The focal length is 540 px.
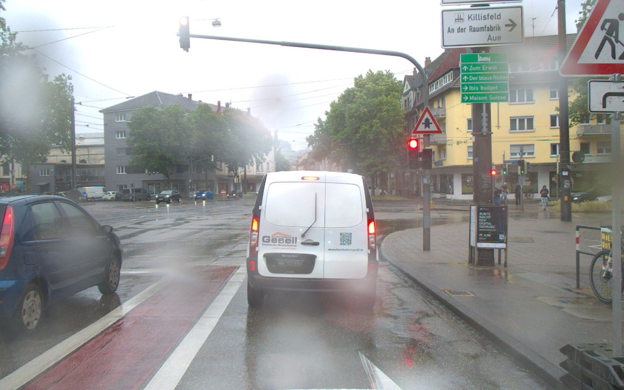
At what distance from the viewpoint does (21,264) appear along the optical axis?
5577 millimetres

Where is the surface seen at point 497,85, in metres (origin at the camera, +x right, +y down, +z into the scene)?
(3.90, -2.19, 11.26)

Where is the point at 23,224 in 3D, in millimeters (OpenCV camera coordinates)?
(-3036, 297, 5693)

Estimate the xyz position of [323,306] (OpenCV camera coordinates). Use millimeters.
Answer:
(144, 1323, 6733)

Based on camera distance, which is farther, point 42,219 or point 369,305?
point 369,305

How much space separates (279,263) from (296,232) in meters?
0.44

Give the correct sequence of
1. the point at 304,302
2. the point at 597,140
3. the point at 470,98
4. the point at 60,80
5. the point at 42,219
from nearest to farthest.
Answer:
the point at 42,219 → the point at 304,302 → the point at 470,98 → the point at 597,140 → the point at 60,80

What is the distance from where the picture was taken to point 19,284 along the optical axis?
5.50 meters

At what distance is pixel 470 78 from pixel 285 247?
6563 mm

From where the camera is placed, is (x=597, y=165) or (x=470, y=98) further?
(x=597, y=165)

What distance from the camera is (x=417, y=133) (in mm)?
14779

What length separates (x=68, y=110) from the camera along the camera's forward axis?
75.8 meters

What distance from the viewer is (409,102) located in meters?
12.0

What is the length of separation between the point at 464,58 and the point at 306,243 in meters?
6.58

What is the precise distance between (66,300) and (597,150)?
189 ft

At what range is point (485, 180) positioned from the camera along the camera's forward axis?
11.6m

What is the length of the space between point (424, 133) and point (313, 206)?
8.68 metres

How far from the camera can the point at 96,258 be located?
734 cm

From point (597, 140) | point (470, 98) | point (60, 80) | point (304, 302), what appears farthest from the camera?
point (60, 80)

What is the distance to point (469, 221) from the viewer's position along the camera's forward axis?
38.5ft

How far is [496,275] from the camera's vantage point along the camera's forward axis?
11.6 meters

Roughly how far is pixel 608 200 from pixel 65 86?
70.0m
